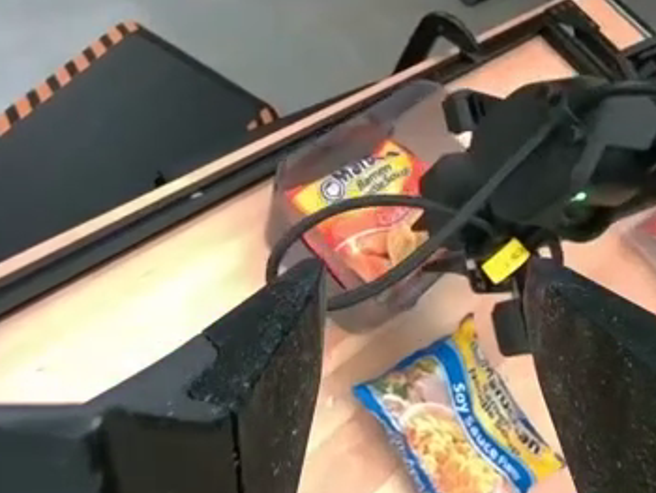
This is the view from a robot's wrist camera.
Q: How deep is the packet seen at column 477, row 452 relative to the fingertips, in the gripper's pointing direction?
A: Approximately 0.227 m.
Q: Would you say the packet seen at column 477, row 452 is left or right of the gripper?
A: Looks like right.
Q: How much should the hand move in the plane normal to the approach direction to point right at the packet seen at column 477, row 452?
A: Go 0.064 m to the right and 0.264 m down.
